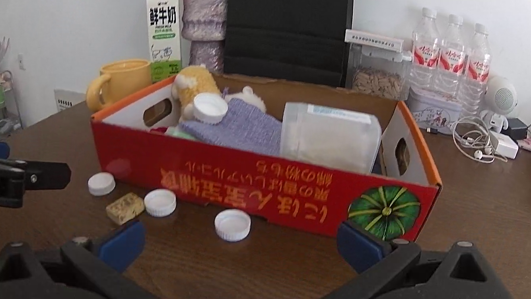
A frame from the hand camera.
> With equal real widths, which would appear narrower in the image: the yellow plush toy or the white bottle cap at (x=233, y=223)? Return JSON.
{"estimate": "the yellow plush toy"}
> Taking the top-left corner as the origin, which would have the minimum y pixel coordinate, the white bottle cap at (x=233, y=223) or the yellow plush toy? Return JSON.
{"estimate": "the yellow plush toy"}
